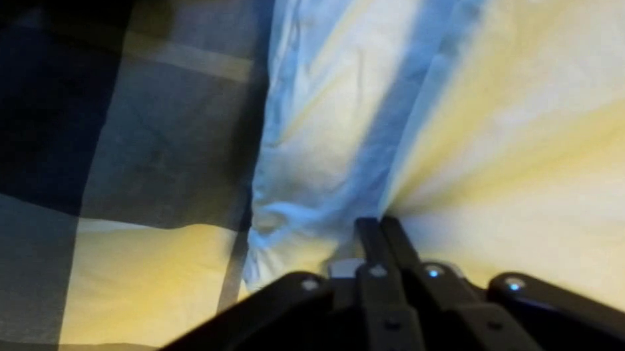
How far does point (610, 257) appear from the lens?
19.2cm

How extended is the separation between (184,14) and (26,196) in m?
0.11

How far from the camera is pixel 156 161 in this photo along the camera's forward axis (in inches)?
8.43

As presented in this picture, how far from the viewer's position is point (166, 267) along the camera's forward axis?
0.772 ft

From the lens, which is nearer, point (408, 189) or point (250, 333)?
point (250, 333)

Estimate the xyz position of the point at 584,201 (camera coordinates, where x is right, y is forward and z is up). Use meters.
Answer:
(0.099, 0.185, -0.010)

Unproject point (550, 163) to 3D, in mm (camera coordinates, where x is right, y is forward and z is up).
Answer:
(84, 179, 4)

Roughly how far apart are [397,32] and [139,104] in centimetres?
11.0

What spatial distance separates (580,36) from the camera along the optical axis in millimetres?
165

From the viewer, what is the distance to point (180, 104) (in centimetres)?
20.8

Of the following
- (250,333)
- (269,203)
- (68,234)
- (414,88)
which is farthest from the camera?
(68,234)

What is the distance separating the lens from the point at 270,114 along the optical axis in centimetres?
18.8

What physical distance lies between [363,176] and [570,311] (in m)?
0.09

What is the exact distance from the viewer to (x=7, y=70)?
0.635 ft

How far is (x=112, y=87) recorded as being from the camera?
20.3cm

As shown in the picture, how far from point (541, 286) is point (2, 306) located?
0.23 metres

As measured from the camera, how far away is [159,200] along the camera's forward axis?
0.723ft

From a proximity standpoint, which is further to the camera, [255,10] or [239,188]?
[239,188]

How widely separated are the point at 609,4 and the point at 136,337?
0.815 feet

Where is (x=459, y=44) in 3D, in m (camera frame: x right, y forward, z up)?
(0.047, 0.162, 0.042)

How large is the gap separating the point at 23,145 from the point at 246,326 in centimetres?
15.6

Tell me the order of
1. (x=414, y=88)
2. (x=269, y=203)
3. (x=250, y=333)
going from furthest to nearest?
1. (x=269, y=203)
2. (x=414, y=88)
3. (x=250, y=333)
